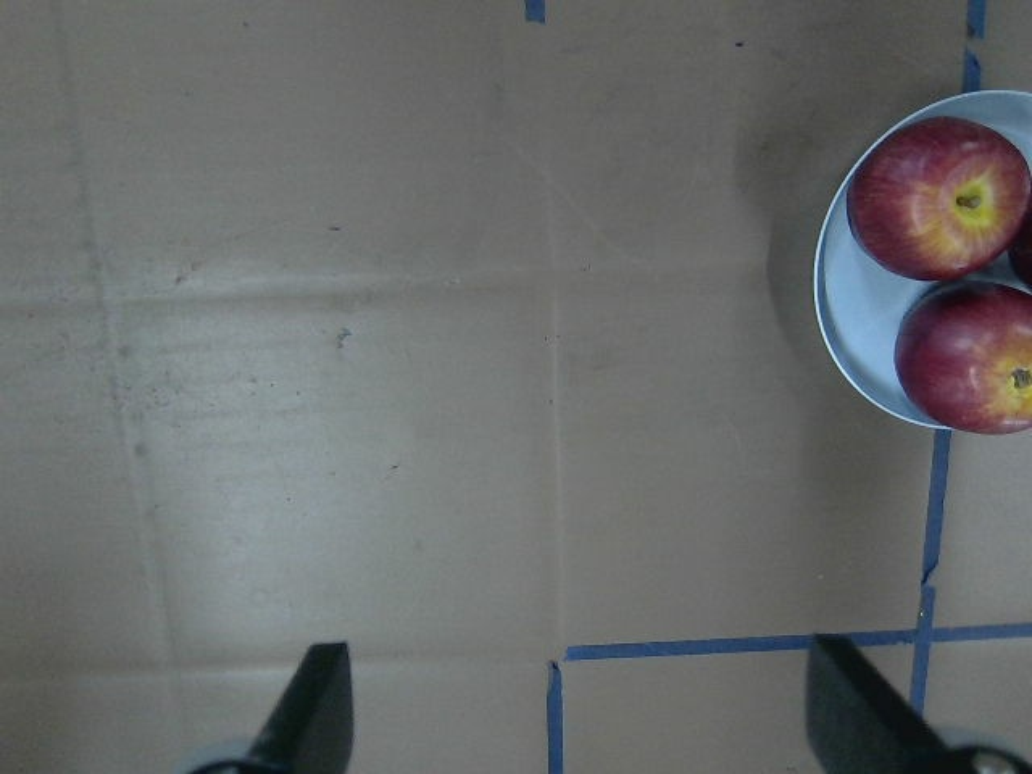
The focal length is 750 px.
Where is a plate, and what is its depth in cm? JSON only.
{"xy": [861, 299], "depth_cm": 41.8}
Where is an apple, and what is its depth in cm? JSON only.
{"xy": [937, 200], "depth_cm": 34.5}
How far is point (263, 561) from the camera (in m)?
0.451
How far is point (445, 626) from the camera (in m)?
0.464
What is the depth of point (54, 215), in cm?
40.5
